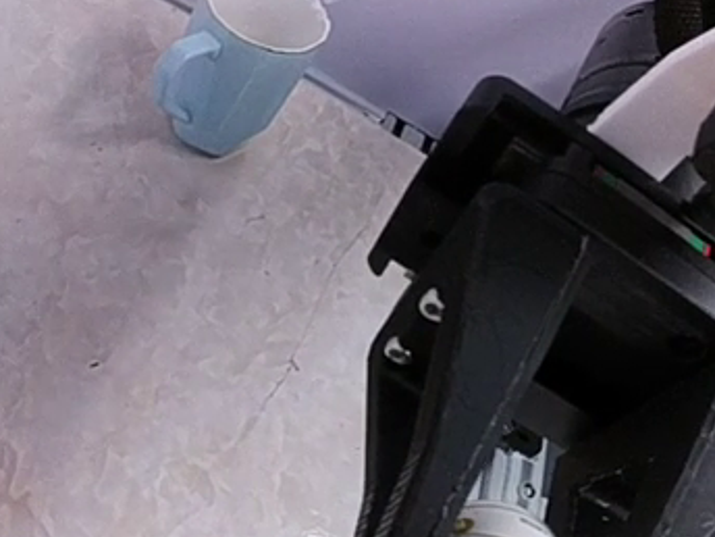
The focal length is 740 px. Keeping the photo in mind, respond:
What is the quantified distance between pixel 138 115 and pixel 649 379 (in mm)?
423

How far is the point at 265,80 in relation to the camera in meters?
0.430

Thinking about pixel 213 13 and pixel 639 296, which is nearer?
pixel 639 296

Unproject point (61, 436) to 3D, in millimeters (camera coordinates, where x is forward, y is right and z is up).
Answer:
(349, -153, -81)

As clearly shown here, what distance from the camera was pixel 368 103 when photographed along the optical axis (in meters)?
0.669

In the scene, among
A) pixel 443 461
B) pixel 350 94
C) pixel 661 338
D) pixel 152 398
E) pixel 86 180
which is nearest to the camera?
pixel 443 461

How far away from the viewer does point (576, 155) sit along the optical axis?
13.6 centimetres

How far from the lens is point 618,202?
13.2 cm

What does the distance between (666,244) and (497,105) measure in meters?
0.042

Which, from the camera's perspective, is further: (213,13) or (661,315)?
(213,13)

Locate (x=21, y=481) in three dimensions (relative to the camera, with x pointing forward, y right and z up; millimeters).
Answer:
(326, -168, -99)

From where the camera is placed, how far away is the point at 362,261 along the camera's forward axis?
50.9cm

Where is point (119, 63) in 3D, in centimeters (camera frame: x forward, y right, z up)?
(50.3, -17.4, 14.9)

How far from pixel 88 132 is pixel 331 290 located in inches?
7.61

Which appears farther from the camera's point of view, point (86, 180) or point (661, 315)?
point (86, 180)

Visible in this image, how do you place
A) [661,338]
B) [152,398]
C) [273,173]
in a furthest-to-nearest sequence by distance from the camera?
[273,173] → [152,398] → [661,338]

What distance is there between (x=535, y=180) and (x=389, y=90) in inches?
21.75

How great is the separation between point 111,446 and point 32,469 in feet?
0.145

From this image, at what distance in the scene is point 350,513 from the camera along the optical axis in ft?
1.312

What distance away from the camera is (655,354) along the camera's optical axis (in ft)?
0.453

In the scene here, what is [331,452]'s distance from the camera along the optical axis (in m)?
0.416

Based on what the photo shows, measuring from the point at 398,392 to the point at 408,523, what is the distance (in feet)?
0.152

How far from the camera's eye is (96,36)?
1.663 feet
